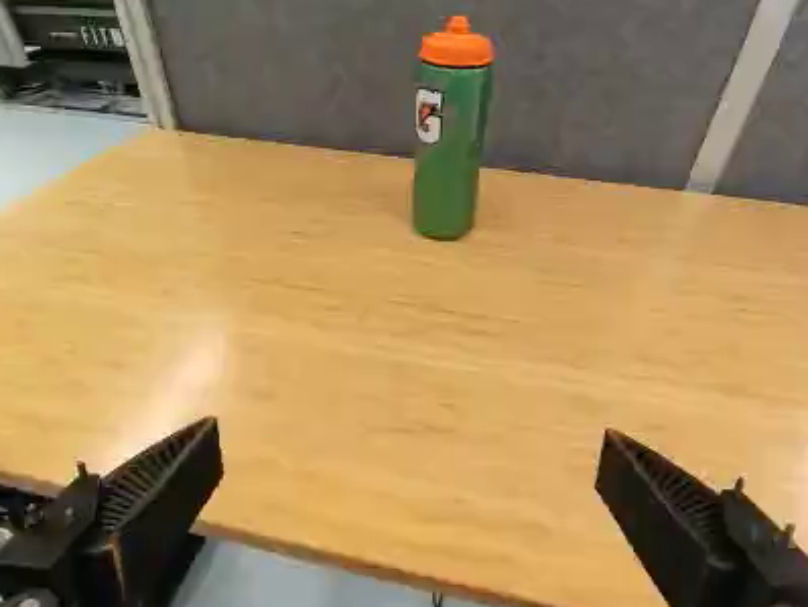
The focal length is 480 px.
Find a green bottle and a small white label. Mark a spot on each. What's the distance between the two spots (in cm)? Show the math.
Green bottle: pixel (455, 63), depth: about 44.3 cm
Small white label: pixel (427, 100), depth: about 47.0 cm
Difference in the image plane: about 3.2 cm
Depth difference = 47.0 - 44.3 = 2.7 cm
Distance = sqrt(difference in the image plane^2 + depth difference^2) = sqrt(3.2^2 + 2.7^2) = 4.2 cm
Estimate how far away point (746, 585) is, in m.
0.110
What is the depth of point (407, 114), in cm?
73.3
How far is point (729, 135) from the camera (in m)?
0.660
